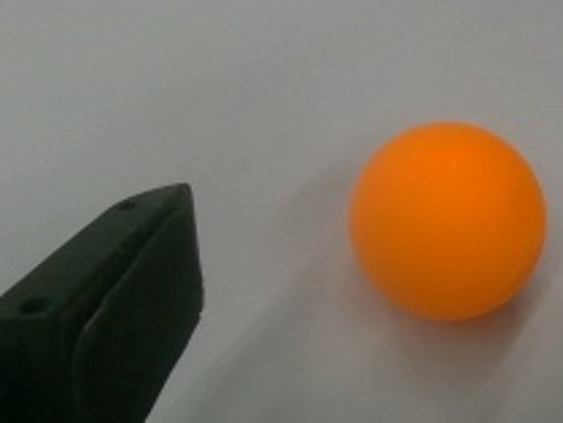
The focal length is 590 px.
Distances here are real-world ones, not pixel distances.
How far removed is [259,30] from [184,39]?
0.073ft

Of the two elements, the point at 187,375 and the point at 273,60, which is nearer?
the point at 187,375

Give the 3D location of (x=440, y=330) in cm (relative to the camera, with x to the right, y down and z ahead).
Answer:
(3.5, 2.6, 12.6)

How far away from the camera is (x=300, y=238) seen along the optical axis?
0.462 ft

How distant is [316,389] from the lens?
122 millimetres

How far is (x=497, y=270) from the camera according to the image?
0.103 m

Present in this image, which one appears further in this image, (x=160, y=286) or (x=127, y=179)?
(x=127, y=179)

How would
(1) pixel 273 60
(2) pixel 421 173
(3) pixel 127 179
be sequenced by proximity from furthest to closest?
1. (1) pixel 273 60
2. (3) pixel 127 179
3. (2) pixel 421 173

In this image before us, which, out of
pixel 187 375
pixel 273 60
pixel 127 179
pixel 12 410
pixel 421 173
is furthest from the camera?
pixel 273 60

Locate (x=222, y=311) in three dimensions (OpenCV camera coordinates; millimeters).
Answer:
(-12, 21, 132)

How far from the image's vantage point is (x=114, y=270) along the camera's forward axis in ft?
0.241

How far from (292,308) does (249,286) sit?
11 mm

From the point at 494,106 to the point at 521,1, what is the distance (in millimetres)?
52

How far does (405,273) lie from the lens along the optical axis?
10.8 cm

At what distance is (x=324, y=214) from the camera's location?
144mm

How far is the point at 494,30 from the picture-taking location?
177mm

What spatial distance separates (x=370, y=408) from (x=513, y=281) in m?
0.039

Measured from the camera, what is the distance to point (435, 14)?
0.597 ft

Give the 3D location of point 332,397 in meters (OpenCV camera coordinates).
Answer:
(0.011, 0.038, 0.121)

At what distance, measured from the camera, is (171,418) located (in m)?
0.121

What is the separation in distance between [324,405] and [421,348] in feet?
0.077

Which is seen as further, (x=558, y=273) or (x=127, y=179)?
(x=127, y=179)
